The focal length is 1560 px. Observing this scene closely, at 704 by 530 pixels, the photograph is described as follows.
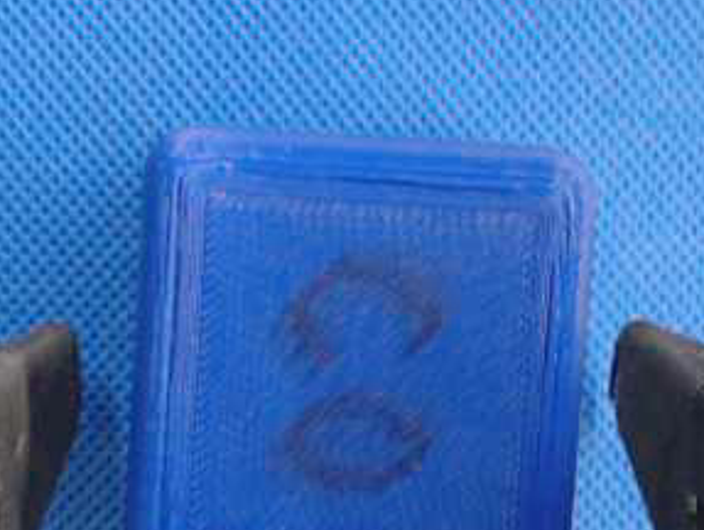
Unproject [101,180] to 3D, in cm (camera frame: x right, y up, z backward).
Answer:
(-2.8, 0.9, -17.4)

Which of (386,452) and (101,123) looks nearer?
(386,452)

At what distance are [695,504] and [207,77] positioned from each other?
2.81 inches

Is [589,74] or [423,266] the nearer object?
[423,266]

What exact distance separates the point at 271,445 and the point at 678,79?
0.066 m

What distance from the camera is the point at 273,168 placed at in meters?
0.144

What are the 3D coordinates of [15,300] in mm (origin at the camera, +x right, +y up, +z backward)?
(-38, -4, -175)

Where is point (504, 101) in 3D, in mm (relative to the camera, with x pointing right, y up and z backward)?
(17, 18, -176)

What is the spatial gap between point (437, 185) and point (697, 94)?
4.6cm

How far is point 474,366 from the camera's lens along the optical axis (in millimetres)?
146

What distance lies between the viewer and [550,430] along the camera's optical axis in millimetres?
147

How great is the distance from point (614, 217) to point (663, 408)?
3.5 cm

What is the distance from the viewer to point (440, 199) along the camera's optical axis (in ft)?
0.476

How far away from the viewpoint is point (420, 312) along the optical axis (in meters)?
0.146

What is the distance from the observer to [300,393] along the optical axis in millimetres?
146

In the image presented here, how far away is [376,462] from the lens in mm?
146

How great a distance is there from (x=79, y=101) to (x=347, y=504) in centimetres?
5.7

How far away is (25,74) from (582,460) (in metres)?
0.076

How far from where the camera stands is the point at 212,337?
14.5 cm

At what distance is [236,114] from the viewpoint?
0.571 feet
